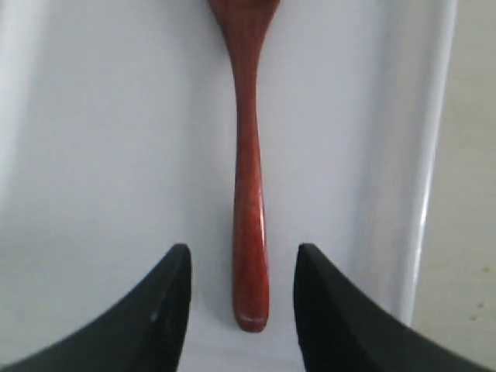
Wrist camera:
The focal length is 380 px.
Can you say whether moving the gripper left would take it toward the tray seen at (118, 110)?
Options: No | Yes
Yes
Where is the wooden spoon seen at (243, 19) relative to the tray seen at (118, 110) in the image, left or right?
Options: right | left
right
In the image, to move the wooden spoon seen at (243, 19) to the tray seen at (118, 110), is the direction down or up?
Options: up | down
down
Would the gripper's fingertips stop short of the tray seen at (118, 110) on a forward move of 200mm?
Options: No | Yes
No
